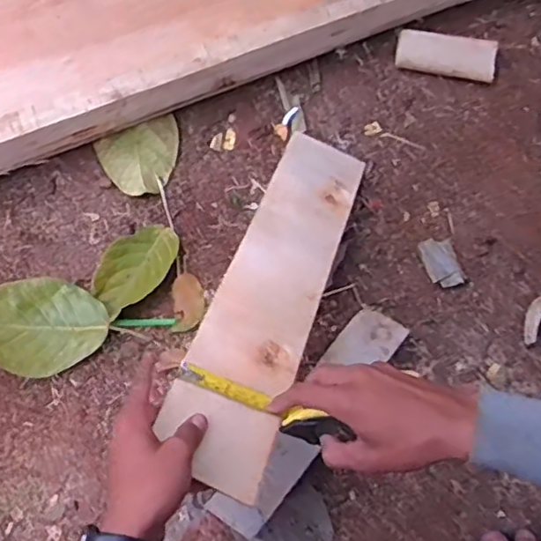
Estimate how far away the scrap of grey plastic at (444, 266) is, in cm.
74.7
